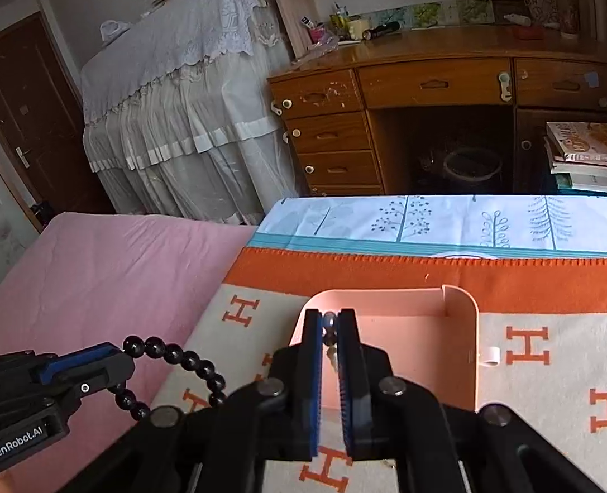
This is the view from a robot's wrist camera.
point (301, 63) distance from lens: 114.8 centimetres
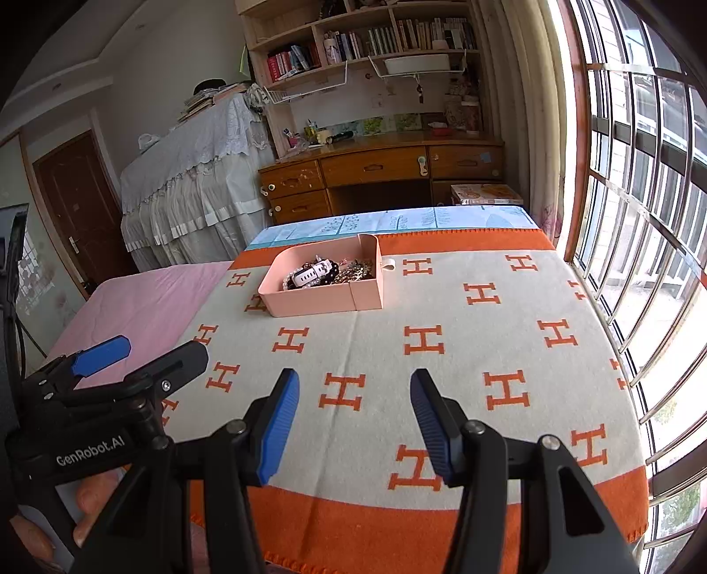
point (370, 276) distance from lens: 38.2 centimetres
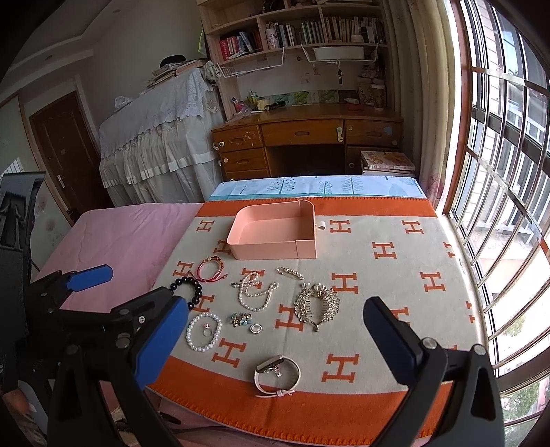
point (312, 363) distance from lens: 25.0 centimetres
